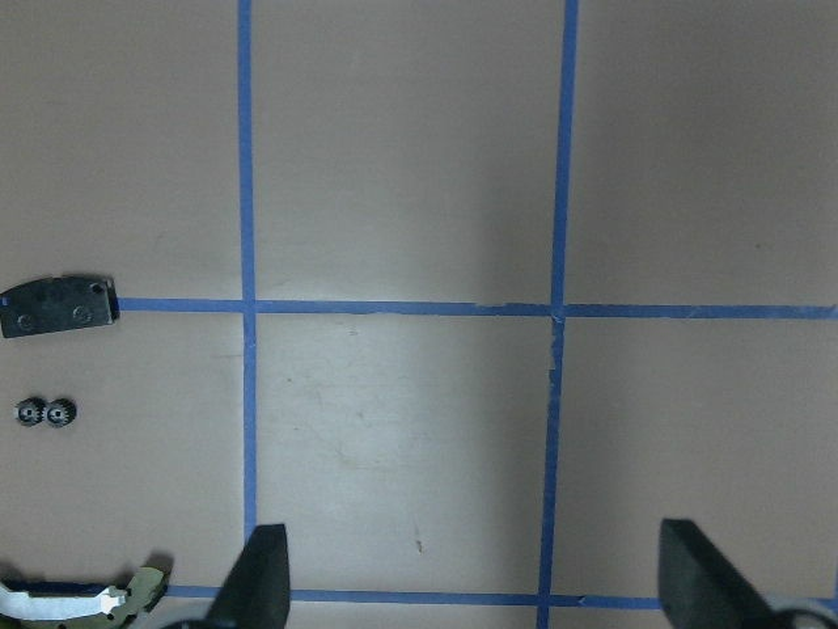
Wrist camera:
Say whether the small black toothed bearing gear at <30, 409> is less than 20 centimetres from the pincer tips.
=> Nope.
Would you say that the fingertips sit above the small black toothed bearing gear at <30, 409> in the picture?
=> Nope.
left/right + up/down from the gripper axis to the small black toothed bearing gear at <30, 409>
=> 30.8 centimetres left, then 4.4 centimetres down.
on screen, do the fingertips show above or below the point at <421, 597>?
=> Above.
